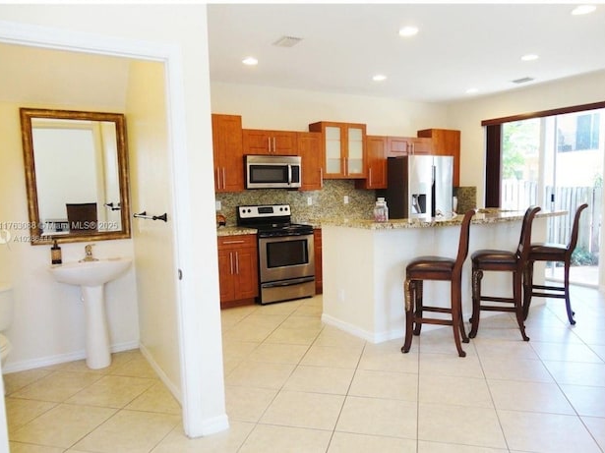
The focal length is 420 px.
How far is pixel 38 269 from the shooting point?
3248 mm

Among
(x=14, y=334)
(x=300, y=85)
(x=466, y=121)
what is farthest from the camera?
(x=466, y=121)

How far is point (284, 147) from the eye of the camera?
5.22 metres

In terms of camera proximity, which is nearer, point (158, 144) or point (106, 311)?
point (158, 144)

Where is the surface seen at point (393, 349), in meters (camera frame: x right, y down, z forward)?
(0.75, 1.00, 3.46)

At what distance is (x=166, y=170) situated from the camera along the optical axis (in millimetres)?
2544

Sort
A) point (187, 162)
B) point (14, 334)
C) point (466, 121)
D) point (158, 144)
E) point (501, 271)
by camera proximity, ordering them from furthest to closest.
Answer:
point (466, 121)
point (501, 271)
point (14, 334)
point (158, 144)
point (187, 162)

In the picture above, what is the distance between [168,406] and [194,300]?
875 mm

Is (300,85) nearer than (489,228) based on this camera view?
No

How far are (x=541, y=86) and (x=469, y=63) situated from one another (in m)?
1.81

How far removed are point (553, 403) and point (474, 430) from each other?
2.10 feet

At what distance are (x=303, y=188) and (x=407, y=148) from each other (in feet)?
6.00

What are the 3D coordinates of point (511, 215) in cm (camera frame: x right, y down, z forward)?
(200, -10, 406)

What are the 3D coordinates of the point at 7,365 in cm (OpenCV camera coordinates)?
(-221, 104, 319)

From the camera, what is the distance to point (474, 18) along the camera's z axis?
324 cm

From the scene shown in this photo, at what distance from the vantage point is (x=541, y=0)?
2.95 metres

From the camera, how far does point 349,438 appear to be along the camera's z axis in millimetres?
2249

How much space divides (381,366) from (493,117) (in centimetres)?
469

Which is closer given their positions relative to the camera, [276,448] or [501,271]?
[276,448]

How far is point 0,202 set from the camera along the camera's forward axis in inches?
121

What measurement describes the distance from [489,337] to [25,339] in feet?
12.3

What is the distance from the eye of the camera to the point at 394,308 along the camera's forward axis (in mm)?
3712

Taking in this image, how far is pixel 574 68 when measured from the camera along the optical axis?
15.8 feet
